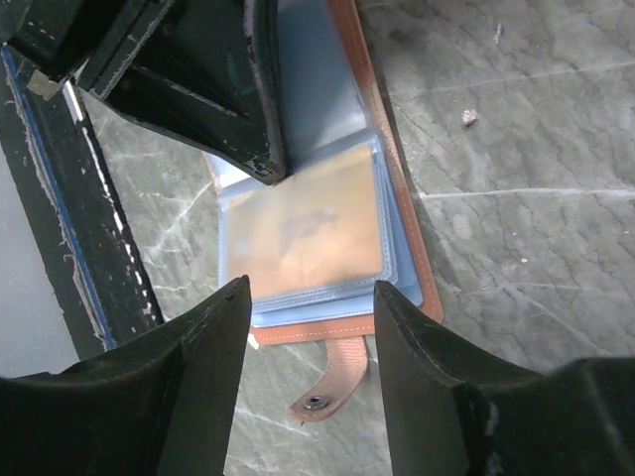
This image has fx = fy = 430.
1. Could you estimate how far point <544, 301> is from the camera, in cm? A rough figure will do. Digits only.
15
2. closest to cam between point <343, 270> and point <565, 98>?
point <565, 98>
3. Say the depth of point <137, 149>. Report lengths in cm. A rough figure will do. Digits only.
27
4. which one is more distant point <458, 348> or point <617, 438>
point <458, 348>
